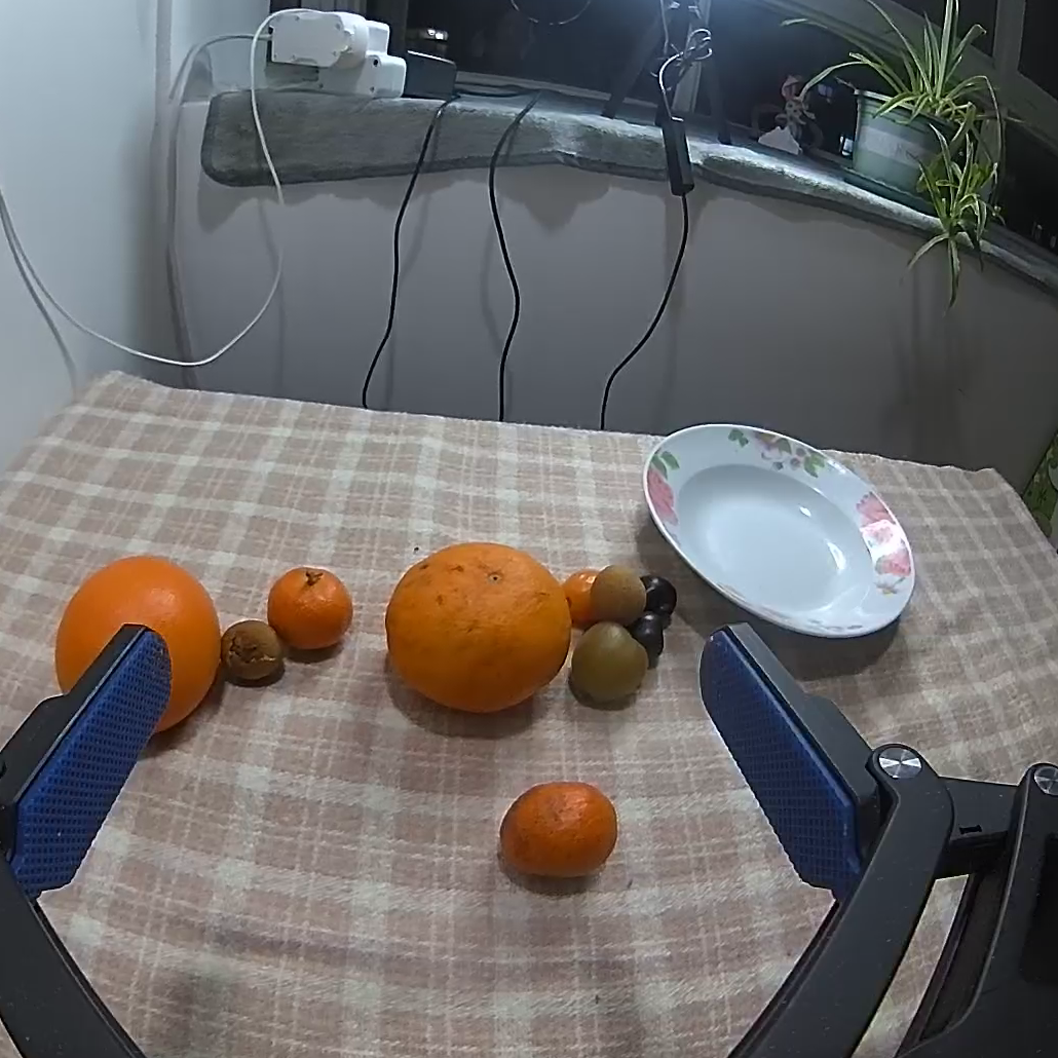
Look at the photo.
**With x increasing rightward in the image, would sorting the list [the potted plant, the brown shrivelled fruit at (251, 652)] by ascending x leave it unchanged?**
No

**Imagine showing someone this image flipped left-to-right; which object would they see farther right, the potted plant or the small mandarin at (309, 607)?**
The small mandarin

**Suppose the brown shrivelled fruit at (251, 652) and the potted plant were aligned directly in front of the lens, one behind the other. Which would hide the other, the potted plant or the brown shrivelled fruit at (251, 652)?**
The brown shrivelled fruit

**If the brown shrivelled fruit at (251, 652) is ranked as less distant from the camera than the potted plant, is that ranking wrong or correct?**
Correct

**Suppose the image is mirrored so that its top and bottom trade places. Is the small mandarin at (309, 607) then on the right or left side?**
Left

